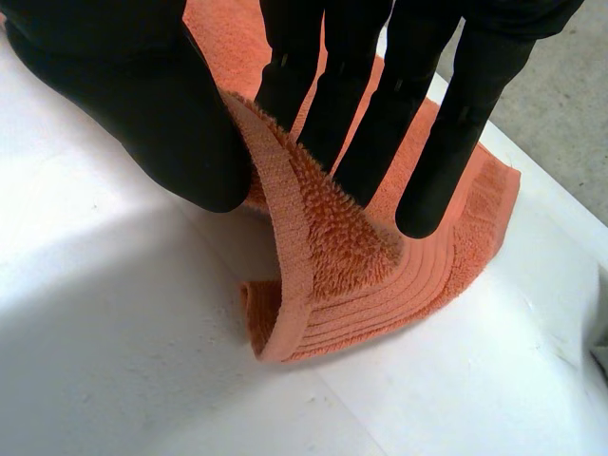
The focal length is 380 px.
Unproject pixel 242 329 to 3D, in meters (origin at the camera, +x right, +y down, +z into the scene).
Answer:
(-0.024, 0.043, 0.156)

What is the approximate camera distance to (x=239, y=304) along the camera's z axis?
161mm

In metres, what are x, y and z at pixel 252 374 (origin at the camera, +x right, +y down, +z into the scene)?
(-0.019, 0.059, 0.148)

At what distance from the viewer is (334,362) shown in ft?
0.54

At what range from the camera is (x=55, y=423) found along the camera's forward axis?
0.12 meters

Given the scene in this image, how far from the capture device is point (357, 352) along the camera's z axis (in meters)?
0.17

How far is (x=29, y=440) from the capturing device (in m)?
0.11

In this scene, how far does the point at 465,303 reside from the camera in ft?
0.75

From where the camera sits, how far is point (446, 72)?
57.6 centimetres

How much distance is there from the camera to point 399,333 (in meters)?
0.19

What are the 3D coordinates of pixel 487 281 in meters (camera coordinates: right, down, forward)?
(0.126, 0.038, 0.251)

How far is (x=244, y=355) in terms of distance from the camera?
0.15 metres
